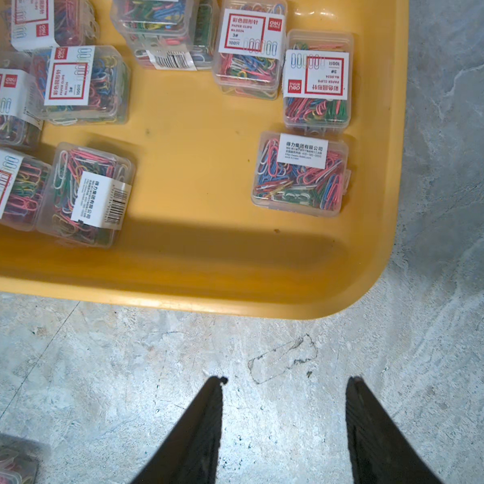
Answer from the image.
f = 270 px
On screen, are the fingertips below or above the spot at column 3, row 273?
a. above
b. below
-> b.
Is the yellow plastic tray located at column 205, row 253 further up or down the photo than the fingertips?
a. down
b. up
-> b.
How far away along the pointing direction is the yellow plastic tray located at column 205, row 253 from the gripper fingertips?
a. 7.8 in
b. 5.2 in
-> b.
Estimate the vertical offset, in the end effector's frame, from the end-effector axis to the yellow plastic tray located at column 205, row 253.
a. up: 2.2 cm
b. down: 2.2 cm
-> b.
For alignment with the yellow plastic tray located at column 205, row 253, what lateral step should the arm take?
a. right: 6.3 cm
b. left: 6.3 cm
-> b.
